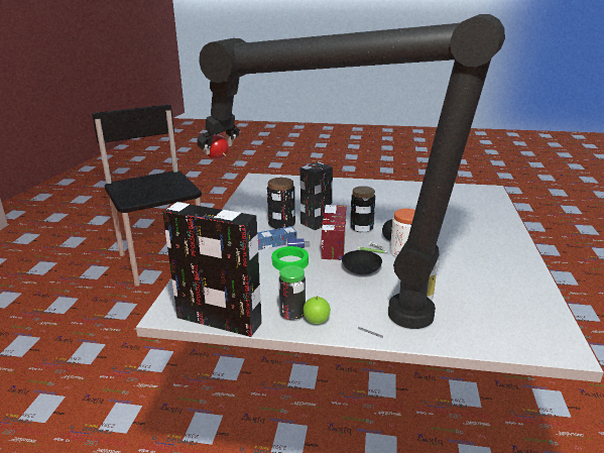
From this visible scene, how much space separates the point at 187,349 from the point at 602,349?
1837 millimetres

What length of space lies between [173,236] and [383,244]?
0.667 metres

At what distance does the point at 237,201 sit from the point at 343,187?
0.407m

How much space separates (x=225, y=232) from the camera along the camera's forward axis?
102.7cm

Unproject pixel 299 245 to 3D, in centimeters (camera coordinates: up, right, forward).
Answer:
(-5.6, -0.6, 147.9)

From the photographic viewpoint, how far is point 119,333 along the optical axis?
7.776ft

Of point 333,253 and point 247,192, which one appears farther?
point 247,192

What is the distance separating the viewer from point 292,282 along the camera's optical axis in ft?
3.709

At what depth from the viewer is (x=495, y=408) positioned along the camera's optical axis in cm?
194.9

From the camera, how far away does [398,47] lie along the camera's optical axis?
0.918 metres

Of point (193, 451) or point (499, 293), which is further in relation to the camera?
point (193, 451)

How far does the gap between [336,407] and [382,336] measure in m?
0.956

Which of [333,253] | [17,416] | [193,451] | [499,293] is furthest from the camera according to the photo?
[17,416]

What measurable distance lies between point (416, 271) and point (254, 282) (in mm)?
347

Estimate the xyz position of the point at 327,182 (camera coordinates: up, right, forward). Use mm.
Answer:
(136, 77, 1559)

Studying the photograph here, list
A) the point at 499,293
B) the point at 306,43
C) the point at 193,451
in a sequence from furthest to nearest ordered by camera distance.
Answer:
1. the point at 193,451
2. the point at 499,293
3. the point at 306,43

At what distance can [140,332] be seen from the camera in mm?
1165

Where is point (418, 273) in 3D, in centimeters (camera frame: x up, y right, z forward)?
(-10.1, 24.9, 108.5)

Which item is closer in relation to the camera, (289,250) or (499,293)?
(499,293)

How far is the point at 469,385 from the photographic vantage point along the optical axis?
2055 millimetres

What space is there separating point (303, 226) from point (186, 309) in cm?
56.4

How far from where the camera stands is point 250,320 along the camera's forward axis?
3.620ft

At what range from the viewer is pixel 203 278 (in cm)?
110.3
